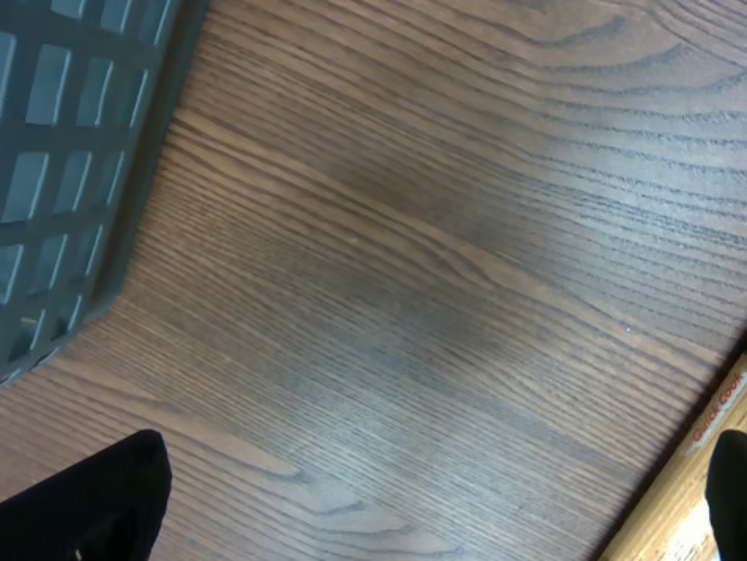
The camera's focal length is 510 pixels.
**What left-right and up-down translation of the end effector aligns it with the grey basket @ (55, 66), leaving depth alone? Roughly is fine. Spell it out.**
five inches left; two inches up

**In gripper-forward terms, how far away is the grey basket from the tips? Roughly is fine. Spell it out.**
four inches

